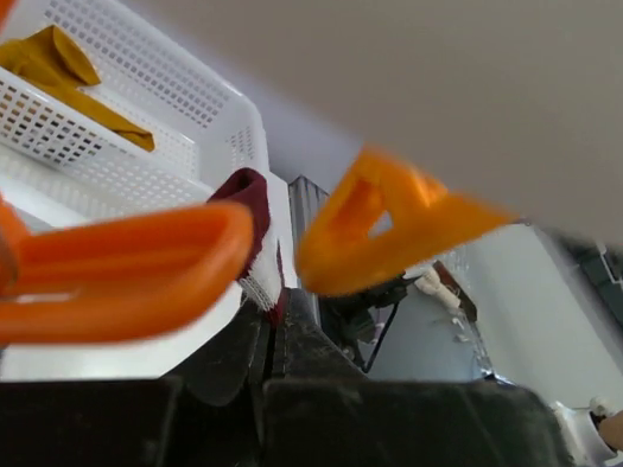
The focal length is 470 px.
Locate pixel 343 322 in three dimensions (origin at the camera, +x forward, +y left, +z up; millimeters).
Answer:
(718, -49, -139)

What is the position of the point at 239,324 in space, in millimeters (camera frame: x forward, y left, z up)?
(105, 17, -21)

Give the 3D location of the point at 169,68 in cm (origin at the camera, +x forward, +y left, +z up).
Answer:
(63.9, 19.8, 22.9)

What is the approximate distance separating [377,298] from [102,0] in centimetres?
52.8

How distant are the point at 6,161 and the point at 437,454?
50.6 cm

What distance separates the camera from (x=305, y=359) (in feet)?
0.278

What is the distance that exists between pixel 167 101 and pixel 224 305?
0.315 m

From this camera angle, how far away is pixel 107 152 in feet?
1.468

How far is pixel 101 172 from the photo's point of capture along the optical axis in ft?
1.570

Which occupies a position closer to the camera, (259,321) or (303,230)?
(259,321)

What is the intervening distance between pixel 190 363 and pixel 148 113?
0.644 meters

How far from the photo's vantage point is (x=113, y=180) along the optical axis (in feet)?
1.608

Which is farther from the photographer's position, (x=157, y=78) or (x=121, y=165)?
(x=157, y=78)

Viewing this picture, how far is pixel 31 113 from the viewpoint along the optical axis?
408mm

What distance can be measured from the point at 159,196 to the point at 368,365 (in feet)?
1.320

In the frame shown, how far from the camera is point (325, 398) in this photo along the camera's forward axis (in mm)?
33

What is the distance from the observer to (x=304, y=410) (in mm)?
32

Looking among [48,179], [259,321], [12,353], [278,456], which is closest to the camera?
[278,456]

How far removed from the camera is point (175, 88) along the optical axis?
65.7 cm

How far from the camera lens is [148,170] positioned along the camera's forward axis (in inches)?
18.42

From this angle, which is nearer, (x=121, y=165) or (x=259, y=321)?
(x=259, y=321)

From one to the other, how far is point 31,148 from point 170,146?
231 millimetres

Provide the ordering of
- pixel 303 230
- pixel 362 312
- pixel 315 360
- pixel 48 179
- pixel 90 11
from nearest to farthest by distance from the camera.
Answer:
pixel 315 360 < pixel 48 179 < pixel 90 11 < pixel 362 312 < pixel 303 230
